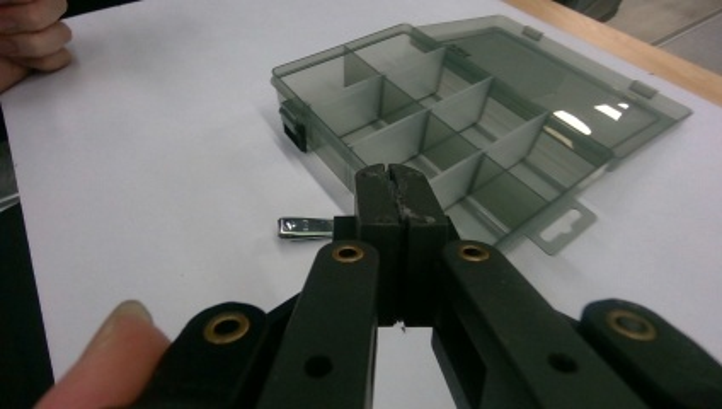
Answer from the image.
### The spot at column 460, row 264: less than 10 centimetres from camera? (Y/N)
Y

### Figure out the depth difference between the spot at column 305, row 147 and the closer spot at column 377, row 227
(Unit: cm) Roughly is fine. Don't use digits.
Eighteen centimetres

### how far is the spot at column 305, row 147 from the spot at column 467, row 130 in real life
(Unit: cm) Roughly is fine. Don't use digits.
Thirteen centimetres

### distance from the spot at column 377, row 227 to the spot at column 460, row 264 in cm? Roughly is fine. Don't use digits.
Two centimetres

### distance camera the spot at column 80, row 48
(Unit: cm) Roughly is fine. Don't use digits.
Thirty-six centimetres

